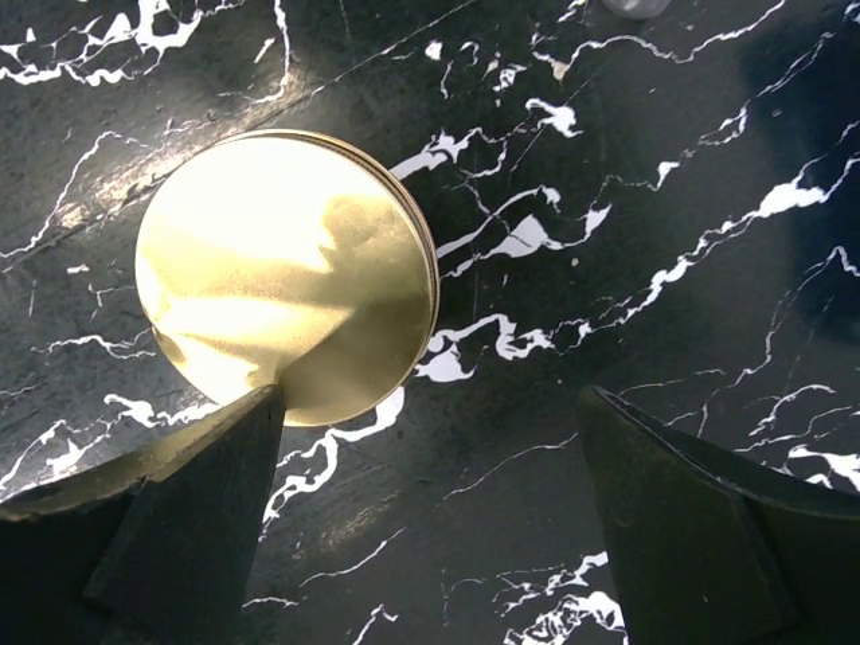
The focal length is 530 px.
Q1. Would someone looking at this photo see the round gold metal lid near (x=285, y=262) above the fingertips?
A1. yes

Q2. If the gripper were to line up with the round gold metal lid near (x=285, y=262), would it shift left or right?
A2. left

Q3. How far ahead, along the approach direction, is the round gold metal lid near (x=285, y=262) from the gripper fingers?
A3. about 0.9 in

